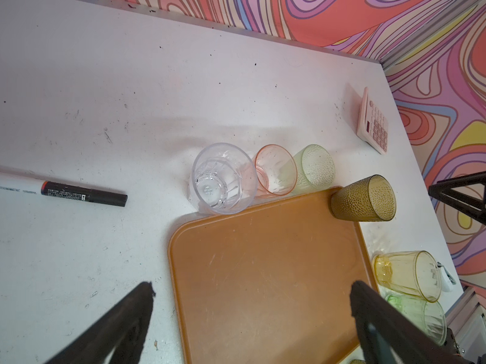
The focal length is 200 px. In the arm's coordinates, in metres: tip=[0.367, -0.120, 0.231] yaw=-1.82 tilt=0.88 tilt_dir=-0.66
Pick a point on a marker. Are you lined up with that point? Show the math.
Marker: at (56, 190)
Spot straight below the gripper: (179, 267)
Offset right in the image ≈ -0.144 m
Offset up in the image ≈ 0.082 m
Image right, in the arm's axes = (cos(yaw), sin(yaw)) = (cos(-1.82), sin(-1.82)) = (-0.247, -0.969)
Image up, in the arm's axes = (-sin(yaw), cos(yaw)) = (0.969, -0.247)
Move = offset right × image right + offset up × image up = -0.144 × (-0.247, -0.969) + 0.082 × (0.969, -0.247) = (0.115, 0.119) m
Goal = tip + move = (0.367, -0.120) + (0.115, 0.119) = (0.482, -0.001) m
Length of the move = √(0.115² + 0.119²) = 0.165 m
Lined up (within 0.02 m)? 0.165 ≥ 0.02, so no
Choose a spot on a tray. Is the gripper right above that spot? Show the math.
Tray: at (266, 267)
Spot straight below the gripper: (179, 267)
Offset right in the image ≈ 0.136 m
Offset up in the image ≈ -0.004 m
Image right, in the arm's axes = (cos(yaw), sin(yaw)) = (cos(-1.82), sin(-1.82)) = (-0.247, -0.969)
Image up, in the arm's axes = (-sin(yaw), cos(yaw)) = (0.969, -0.247)
Move = offset right × image right + offset up × image up = 0.136 × (-0.247, -0.969) + (-0.004) × (0.969, -0.247) = (-0.037, -0.131) m
Goal = tip + move = (0.367, -0.120) + (-0.037, -0.131) = (0.330, -0.251) m
Length of the move = √((-0.037)² + (-0.131)²) = 0.136 m
Lined up (within 0.02 m)? 0.136 ≥ 0.02, so no
